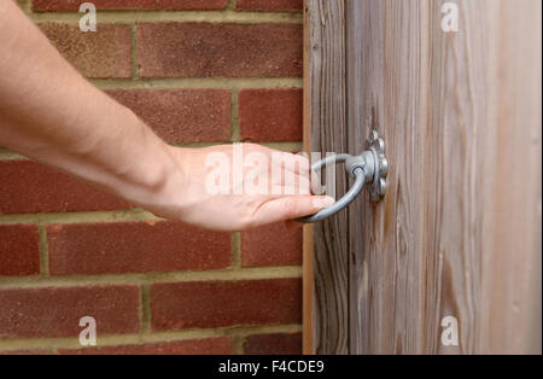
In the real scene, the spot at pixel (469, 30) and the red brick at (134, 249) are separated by 52.3 cm, point to point.
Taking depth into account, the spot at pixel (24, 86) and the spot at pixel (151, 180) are 15.0 cm apart.
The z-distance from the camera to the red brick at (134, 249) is 110.8 cm.
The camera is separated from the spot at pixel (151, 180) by 88.6 cm.
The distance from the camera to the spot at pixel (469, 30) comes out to 74.6 cm.
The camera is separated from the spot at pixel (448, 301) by 79.0 cm.
